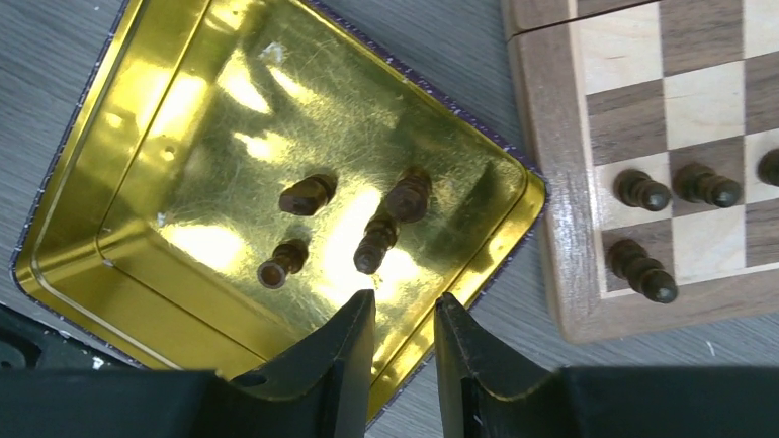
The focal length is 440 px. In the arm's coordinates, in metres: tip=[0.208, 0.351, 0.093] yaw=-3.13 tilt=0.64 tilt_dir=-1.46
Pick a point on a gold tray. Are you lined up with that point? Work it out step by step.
Gold tray: pixel (108, 217)
Where the gripper would land, going straight down: (414, 249)
Error right in the picture ≈ -0.160 m
Error up in the picture ≈ 0.015 m
Picture right, in the arm's axes = (cos(yaw), sin(yaw)) = (cos(-3.13), sin(-3.13)) = (-1.000, -0.012)
Picture up, in the arm's axes = (-sin(yaw), cos(yaw)) = (0.012, -1.000)
Move = error right · picture right + error up · picture up = -0.160 · (-1.000, -0.012) + 0.015 · (0.012, -1.000) = (0.160, -0.013) m
Goal = tip + move = (0.208, 0.351) + (0.160, -0.013) = (0.368, 0.338) m
Length of the move = √(0.160² + (-0.013)²) = 0.161 m
Lined up (within 0.02 m)? 0.161 ≥ 0.02, so no
